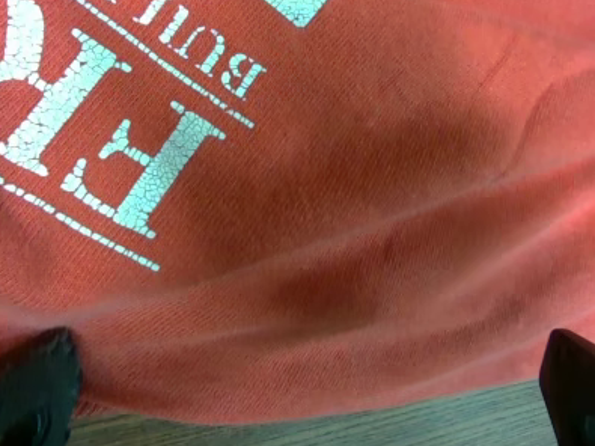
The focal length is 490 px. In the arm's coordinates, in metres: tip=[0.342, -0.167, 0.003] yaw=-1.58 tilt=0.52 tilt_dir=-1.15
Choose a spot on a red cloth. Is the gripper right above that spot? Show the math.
Red cloth: pixel (437, 146)
Spot straight below the gripper: (264, 307)
Error right in the image: about 0.046 m
Error up in the image: about 0.034 m
Image right, in the arm's axes = (cos(yaw), sin(yaw)) = (cos(-1.58), sin(-1.58)) = (-0.009, -1.000)
Image up, in the arm's axes = (-sin(yaw), cos(yaw)) = (1.000, -0.009)
Move = error right * image right + error up * image up = 0.046 * (-0.009, -1.000) + 0.034 * (1.000, -0.009) = (0.034, -0.046) m
Goal = tip + move = (0.342, -0.167) + (0.034, -0.046) = (0.376, -0.213) m
Distance to move = sqrt(0.034^2 + (-0.046)^2) = 0.057 m
Lined up (within 0.02 m)? 0.057 >= 0.02, so no
